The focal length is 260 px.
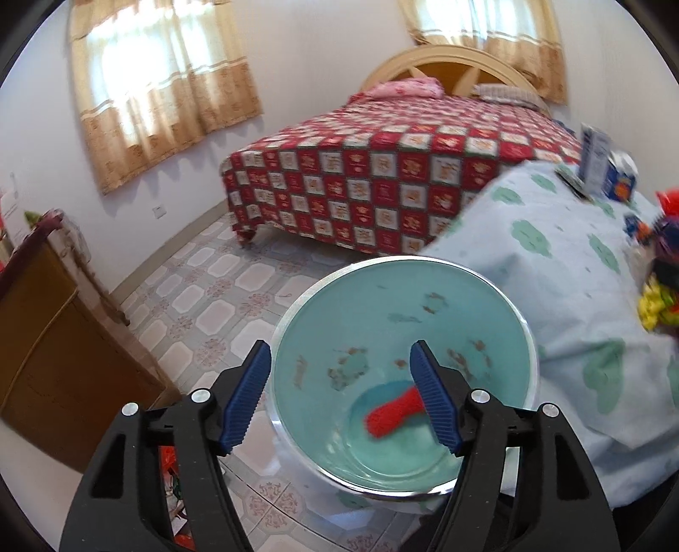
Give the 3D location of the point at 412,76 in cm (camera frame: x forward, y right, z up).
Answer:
(190.3, 69.8, 196.0)

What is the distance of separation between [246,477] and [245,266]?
1.07 meters

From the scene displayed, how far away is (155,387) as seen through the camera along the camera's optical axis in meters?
0.68

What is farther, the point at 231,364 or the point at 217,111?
the point at 217,111

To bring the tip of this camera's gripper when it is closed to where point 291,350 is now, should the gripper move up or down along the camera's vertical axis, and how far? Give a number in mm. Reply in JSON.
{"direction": "down", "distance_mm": 31}

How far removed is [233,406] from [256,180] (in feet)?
3.92

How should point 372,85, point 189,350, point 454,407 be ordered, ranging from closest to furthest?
point 454,407
point 189,350
point 372,85

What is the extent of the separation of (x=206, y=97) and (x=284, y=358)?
83.51 inches

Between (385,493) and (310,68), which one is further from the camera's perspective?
(310,68)

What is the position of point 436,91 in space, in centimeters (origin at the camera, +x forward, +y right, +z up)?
(164.7, 79.6, 155.1)

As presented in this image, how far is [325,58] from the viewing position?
215.8cm

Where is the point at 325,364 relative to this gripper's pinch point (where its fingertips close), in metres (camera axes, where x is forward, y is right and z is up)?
(0.170, -0.017, -0.067)

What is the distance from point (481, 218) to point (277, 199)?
0.96 meters

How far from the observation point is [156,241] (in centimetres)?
159.1

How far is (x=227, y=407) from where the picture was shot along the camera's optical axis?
0.227 ft

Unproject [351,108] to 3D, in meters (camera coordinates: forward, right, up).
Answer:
(1.613, 0.081, 1.241)

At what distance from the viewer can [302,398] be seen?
23.0 cm

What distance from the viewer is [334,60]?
2.15 metres

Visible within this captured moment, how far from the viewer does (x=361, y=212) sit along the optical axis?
0.92 meters

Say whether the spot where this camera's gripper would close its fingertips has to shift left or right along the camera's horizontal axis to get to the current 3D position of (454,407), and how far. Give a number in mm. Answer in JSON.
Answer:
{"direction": "right", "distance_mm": 36}

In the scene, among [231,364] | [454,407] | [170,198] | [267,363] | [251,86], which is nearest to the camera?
[454,407]

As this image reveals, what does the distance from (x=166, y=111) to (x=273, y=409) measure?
2035mm

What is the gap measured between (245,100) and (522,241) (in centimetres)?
238.3

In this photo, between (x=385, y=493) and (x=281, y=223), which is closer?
(x=385, y=493)

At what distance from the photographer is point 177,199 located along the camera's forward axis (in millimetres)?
1649

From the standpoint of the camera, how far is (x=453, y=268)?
0.24 meters

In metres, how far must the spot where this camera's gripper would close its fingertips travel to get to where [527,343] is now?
0.15
